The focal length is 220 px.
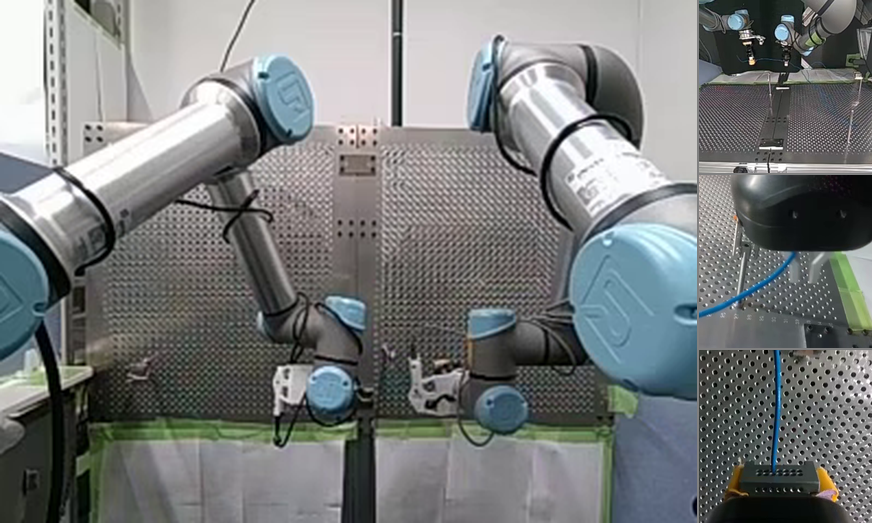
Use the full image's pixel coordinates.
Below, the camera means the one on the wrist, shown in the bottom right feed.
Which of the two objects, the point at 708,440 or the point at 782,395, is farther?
the point at 708,440

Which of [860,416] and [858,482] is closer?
[860,416]

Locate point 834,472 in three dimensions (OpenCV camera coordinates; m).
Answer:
(0.089, 0.065, 0.395)

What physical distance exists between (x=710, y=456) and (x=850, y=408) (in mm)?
260

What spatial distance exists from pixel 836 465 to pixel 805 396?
0.134 m

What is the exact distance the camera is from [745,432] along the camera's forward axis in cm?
38.0

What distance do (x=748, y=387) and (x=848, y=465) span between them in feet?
0.726

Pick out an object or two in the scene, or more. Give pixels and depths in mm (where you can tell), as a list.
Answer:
- dark connector (781,485): 108 mm
- blue cable (777,404)

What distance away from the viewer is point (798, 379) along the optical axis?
0.353 m

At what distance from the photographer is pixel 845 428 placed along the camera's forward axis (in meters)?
0.372

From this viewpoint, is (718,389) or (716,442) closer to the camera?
(718,389)

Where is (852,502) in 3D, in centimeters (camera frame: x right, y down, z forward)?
(12.5, 12.4, 41.1)

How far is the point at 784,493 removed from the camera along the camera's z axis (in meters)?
0.109

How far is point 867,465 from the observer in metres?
0.388

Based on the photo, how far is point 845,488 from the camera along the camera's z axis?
40.4cm

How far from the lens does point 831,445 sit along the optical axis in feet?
1.250

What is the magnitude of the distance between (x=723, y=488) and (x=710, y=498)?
3.8 centimetres

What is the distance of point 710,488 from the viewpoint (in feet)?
1.360
